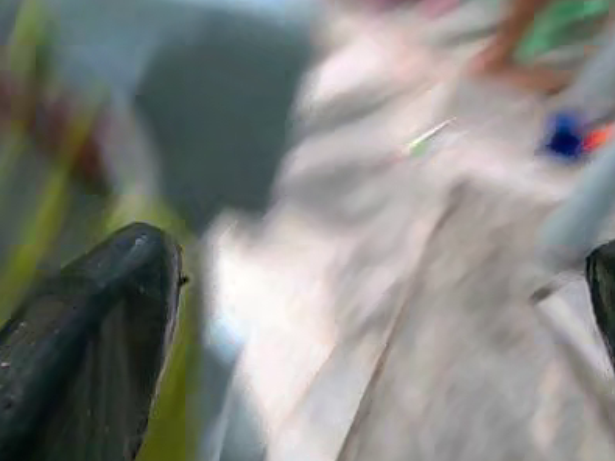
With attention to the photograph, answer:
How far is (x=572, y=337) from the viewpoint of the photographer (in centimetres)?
99.8

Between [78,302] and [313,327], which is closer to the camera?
[78,302]

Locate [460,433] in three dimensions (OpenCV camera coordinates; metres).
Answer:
(0.219, 0.292, 0.884)

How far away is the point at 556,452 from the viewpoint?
2.875 ft

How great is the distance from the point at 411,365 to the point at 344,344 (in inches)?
4.19

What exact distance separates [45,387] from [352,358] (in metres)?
0.91

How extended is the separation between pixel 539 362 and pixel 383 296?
26.4 centimetres

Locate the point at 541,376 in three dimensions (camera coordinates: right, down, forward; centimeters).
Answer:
(36.2, 22.6, 94.7)

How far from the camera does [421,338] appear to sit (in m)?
0.97

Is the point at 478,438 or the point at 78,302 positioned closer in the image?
the point at 78,302

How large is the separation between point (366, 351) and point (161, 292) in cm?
88.7

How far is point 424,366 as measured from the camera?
0.94 metres

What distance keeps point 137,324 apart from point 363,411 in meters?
0.85

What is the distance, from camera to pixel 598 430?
0.90 metres

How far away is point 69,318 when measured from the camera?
0.07 metres

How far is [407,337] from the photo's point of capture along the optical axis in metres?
0.97

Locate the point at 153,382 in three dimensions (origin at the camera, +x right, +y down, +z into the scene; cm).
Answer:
(-2.3, 2.3, 9.3)

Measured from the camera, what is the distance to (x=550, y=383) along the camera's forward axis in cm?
94.0

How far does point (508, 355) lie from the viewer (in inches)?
38.00
